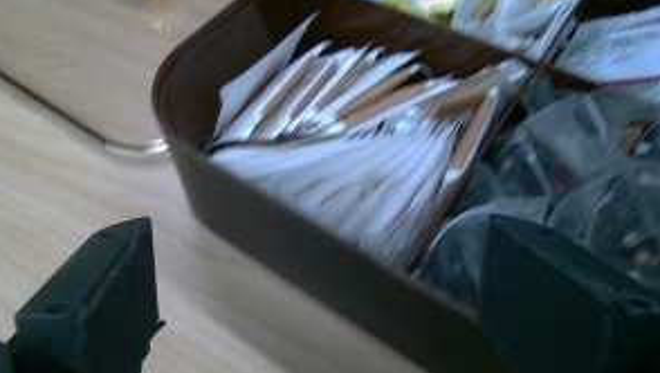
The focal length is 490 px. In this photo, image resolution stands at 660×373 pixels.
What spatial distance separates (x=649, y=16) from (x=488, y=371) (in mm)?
204

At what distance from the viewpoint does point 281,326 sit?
0.20 m

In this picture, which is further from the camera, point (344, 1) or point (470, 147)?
point (344, 1)

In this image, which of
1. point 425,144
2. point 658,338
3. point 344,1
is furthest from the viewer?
point 344,1

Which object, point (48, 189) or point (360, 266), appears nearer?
point (360, 266)

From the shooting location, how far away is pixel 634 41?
0.25m

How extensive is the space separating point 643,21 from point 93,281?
0.28 metres

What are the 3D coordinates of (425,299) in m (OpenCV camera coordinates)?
(0.028, 0.034, 0.148)

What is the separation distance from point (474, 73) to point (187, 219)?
0.15 metres

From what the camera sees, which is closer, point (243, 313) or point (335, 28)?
point (243, 313)

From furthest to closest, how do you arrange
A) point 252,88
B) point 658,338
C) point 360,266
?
1. point 252,88
2. point 360,266
3. point 658,338

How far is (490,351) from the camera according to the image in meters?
0.15

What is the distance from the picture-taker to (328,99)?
0.23 meters

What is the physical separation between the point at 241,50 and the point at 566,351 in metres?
0.19

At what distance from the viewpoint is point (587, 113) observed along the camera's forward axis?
196mm

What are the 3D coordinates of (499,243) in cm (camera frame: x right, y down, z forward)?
(3.2, 1.1, 9.7)

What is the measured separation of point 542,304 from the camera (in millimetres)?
84

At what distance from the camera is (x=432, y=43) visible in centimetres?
23.7

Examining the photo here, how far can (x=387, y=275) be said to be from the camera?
0.493ft

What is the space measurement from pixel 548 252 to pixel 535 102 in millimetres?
145

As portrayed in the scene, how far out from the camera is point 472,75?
233 millimetres

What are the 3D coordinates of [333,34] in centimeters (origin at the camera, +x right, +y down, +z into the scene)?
(0.1, -7.9, 26.0)

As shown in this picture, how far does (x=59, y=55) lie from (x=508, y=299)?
0.994 feet
